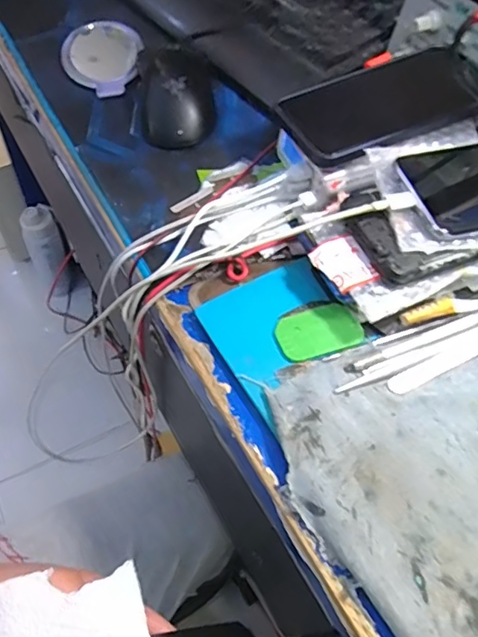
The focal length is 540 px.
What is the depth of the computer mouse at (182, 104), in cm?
49.2
